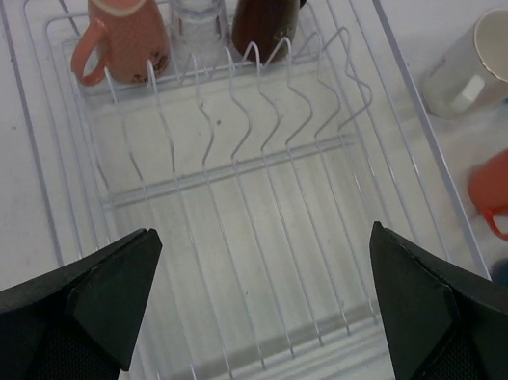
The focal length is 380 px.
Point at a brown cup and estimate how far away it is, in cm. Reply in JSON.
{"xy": [269, 1], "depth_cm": 33.2}
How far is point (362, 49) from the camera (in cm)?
46.2
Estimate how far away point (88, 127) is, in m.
0.38
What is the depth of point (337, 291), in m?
0.39
